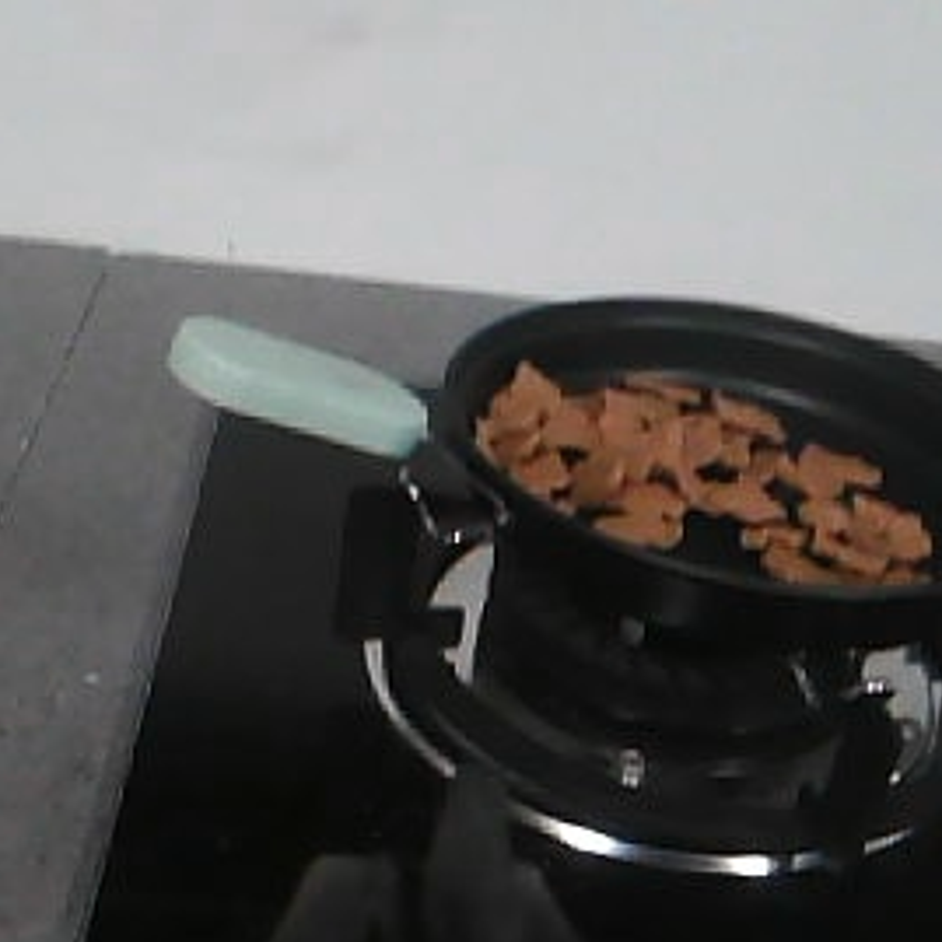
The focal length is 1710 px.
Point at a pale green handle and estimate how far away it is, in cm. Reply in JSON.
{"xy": [239, 369], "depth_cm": 39.1}
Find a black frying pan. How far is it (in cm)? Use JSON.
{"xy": [845, 390], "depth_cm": 52.0}
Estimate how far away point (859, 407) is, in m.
0.517
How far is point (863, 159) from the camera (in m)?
0.703
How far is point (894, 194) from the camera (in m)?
0.711
